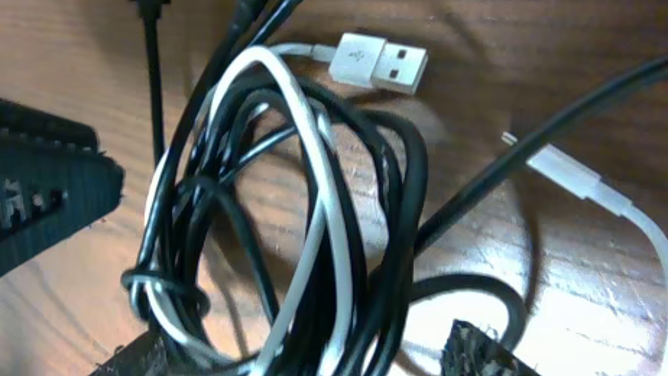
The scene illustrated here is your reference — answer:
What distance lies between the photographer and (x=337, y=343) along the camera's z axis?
0.10 m

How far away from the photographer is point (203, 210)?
15.9cm

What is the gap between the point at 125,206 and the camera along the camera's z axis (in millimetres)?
216

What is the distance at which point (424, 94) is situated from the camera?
0.14 m

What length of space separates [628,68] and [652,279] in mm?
50

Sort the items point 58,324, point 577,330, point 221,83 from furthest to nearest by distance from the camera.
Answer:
1. point 58,324
2. point 221,83
3. point 577,330

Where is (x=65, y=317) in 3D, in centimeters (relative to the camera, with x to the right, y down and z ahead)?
(-15.6, 7.5, 25.7)

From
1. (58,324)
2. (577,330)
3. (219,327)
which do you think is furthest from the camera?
(58,324)

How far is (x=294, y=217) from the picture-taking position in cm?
16.6

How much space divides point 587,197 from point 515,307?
35 mm

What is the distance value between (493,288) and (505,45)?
6.5 cm

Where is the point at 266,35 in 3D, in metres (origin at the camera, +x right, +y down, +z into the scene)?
(-0.023, -0.050, 0.156)

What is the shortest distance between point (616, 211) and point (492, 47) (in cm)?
5.1

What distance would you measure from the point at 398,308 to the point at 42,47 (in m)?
0.23

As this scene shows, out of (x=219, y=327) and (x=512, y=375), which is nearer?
(x=512, y=375)

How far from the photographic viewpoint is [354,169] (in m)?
0.15

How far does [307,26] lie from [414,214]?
8.0 cm

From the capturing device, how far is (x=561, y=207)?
4.91 inches

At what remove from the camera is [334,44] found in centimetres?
15.1

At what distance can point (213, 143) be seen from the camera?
0.502 feet

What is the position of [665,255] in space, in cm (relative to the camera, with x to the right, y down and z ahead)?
(7.7, 1.6, 11.5)

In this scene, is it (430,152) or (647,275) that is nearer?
(647,275)
